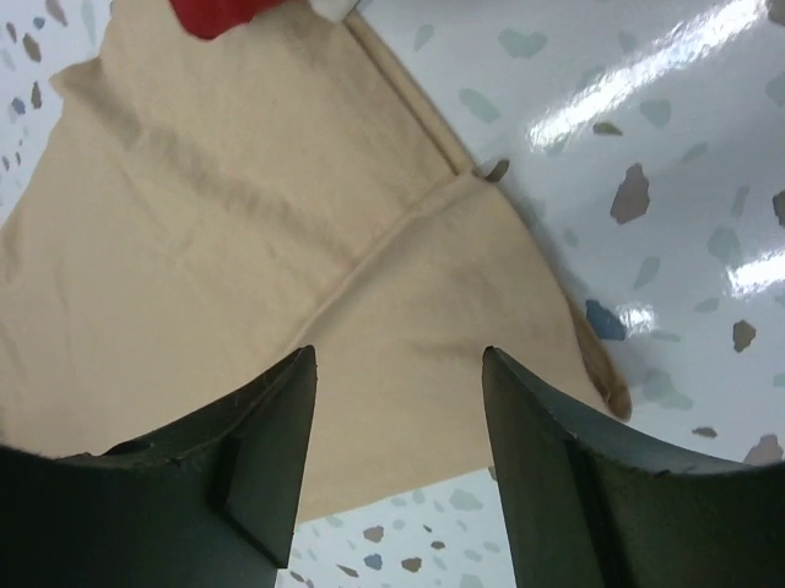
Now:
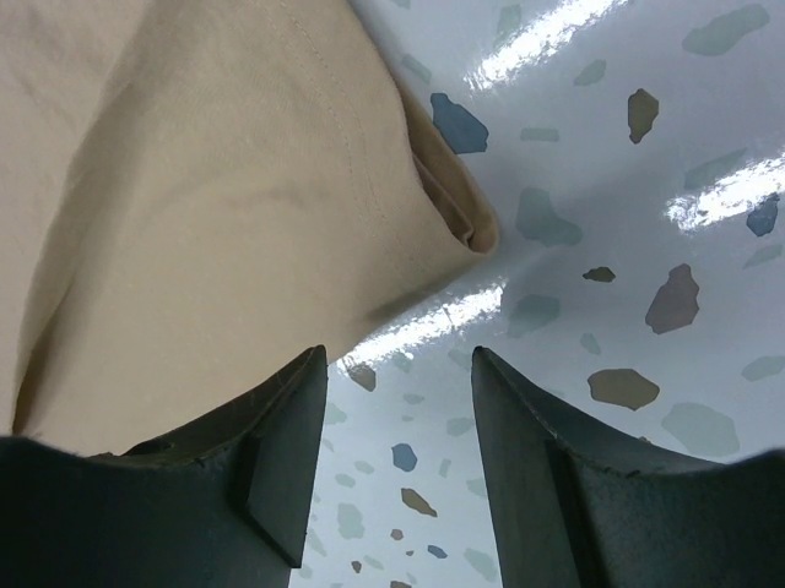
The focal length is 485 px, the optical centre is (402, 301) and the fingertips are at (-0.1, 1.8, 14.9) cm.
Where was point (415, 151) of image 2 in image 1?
[578, 340]
